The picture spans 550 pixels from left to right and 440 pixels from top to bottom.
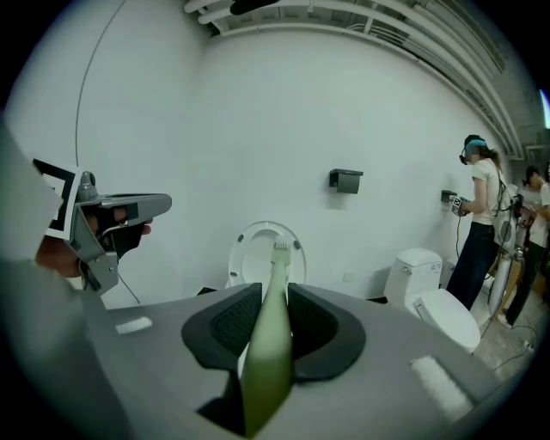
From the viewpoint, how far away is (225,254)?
3.089 ft

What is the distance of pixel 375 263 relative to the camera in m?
0.826

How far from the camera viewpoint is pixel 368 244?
80.7cm

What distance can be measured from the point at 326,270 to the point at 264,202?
66.3 cm

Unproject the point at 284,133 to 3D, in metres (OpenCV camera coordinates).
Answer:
(0.062, -0.550, 0.737)

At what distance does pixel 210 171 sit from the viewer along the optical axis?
0.835 meters

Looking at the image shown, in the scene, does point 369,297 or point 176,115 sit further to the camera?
point 369,297

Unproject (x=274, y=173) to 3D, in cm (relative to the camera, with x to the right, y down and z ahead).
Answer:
(-0.3, -29.5, 79.3)

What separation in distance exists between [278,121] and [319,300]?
948 millimetres

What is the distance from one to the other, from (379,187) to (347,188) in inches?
11.93

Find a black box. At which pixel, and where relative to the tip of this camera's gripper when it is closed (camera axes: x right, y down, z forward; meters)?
(345, 180), offset (0.405, -0.272, 0.553)

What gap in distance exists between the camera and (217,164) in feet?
2.691

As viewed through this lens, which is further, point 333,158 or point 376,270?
point 376,270

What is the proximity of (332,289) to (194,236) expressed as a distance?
117.8 centimetres

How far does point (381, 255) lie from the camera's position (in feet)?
2.655

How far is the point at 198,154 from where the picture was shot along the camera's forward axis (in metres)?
0.820

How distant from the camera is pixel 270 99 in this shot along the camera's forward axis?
69.4 cm
